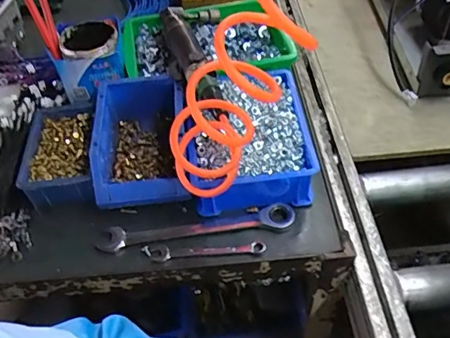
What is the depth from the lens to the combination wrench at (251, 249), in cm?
53.3
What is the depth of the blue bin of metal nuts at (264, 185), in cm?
59.8
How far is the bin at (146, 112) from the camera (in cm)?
61.1
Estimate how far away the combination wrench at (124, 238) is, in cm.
55.1
